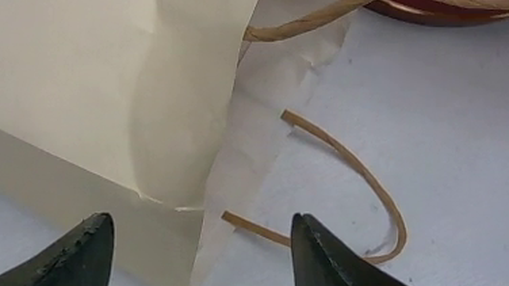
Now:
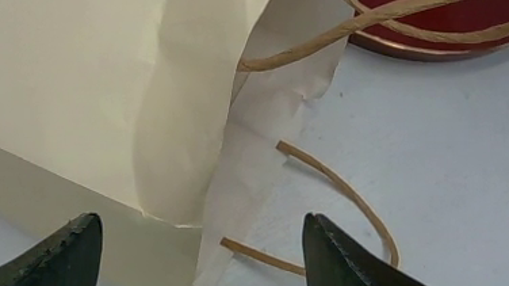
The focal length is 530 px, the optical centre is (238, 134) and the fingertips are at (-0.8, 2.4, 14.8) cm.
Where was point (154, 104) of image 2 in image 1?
[151, 77]
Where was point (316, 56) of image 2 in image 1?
[329, 25]
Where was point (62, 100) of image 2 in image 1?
[51, 70]
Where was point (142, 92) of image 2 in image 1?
[139, 63]
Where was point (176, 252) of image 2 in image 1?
[176, 234]
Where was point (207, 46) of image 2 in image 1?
[211, 12]
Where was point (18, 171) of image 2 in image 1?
[5, 146]
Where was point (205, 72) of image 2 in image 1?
[208, 42]
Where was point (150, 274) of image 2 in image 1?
[149, 253]
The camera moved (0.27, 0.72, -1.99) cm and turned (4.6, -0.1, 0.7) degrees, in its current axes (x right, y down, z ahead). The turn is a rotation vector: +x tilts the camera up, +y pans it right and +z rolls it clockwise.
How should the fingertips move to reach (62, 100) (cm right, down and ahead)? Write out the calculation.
Match in image 1: (51, 70)
Lens distortion: small
Corrected for the turn = (51, 70) rotated by (-4.6, 0.1, -0.7) degrees = (53, 115)
Disparity in y = 115 - 100 = 15 px
Pixels from centre = 115 - 134 = -19 px
Depth = (focal length × move down - pixels from centre × move ahead) / disparity = (530 × 0.72 - (-19) × (-1.99)) / 15 = (381.6 - 37.81) / 15 = 343.79 / 15 = 22.9 cm
Right of the camera = (x - centre x) × depth / focal length = (62 - 238) × 22.9 / 530 = -7.6 cm
Down from the camera = (y - centre y) × depth / focal length = (100 - 134) × 22.9 / 530 = -1.5 cm
Offset = (right, down, depth) - fingertips = (-7.6, -1.5, 22.9) - (-0.8, 2.4, 14.8) = (-6.8, -3.9, 8.1) cm
Would the fingertips close on that exact spot? no
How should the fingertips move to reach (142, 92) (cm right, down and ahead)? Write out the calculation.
Match in image 1: (139, 63)
Lens distortion: small
Corrected for the turn = (139, 63) rotated by (-4.6, 0.1, -0.7) degrees = (140, 107)
Disparity in y = 107 - 92 = 15 px
Pixels from centre = 107 - 134 = -27 px
Depth = (focal length × move down - pixels from centre × move ahead) / disparity = (530 × 0.72 - (-27) × (-1.99)) / 15 = (381.6 - 53.73) / 15 = 327.87 / 15 = 21.9 cm
Right of the camera = (x - centre x) × depth / focal length = (142 - 238) × 21.9 / 530 = -4.0 cm
Down from the camera = (y - centre y) × depth / focal length = (92 - 134) × 21.9 / 530 = -1.7 cm
Offset = (right, down, depth) - fingertips = (-4.0, -1.7, 21.9) - (-0.8, 2.4, 14.8) = (-3.2, -4.1, 7.1) cm
Would the fingertips close on that exact spot? no
